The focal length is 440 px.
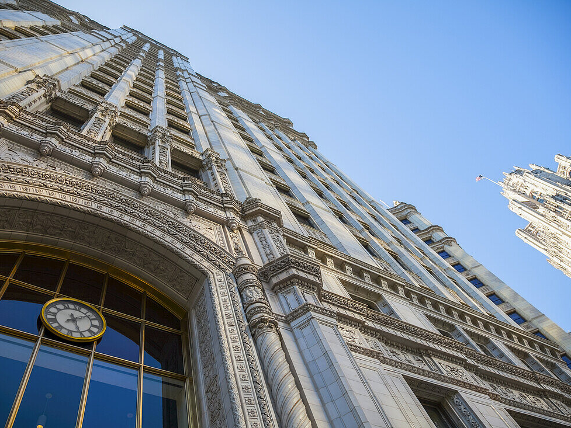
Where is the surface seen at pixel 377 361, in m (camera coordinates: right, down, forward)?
(2.52, 4.06, 12.09)

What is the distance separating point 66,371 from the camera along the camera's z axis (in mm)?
9067

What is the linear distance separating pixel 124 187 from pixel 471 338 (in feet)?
55.7

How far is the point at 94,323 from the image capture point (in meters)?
10.6

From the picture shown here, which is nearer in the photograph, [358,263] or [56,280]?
[56,280]

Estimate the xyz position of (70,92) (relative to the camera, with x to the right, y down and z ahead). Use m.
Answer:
(-10.81, -6.11, 22.03)

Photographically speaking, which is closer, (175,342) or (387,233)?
(175,342)

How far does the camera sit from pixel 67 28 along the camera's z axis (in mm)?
44712

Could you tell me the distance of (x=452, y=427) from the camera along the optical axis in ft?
42.7

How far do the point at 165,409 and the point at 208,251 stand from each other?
4808mm

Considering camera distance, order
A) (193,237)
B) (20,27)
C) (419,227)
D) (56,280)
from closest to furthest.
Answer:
1. (56,280)
2. (193,237)
3. (20,27)
4. (419,227)

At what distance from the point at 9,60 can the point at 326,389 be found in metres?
18.3

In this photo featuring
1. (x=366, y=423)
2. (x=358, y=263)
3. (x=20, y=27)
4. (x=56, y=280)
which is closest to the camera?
(x=366, y=423)

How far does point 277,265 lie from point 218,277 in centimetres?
172

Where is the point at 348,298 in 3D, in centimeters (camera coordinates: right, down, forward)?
(209, 283, 1469)

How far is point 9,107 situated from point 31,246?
172 inches

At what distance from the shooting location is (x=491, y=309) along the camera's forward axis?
3234 centimetres

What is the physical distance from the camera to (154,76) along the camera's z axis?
137 ft

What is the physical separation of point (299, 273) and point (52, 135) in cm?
863

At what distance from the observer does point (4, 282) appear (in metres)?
10.2

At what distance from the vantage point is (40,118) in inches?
577

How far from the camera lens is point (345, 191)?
136 feet

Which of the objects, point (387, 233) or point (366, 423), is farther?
point (387, 233)
